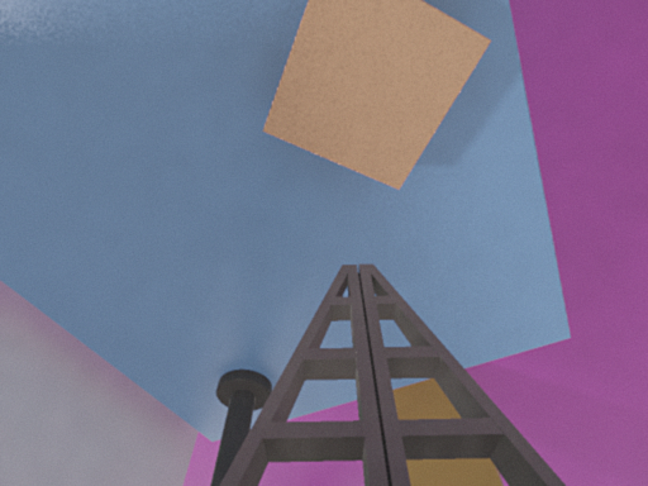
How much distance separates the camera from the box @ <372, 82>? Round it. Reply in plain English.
About 28 cm.

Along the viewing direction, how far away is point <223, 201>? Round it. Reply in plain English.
It's about 41 cm away.

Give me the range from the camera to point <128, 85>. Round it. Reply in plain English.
Roughly 34 cm.

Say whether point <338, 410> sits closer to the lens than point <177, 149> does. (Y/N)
N.

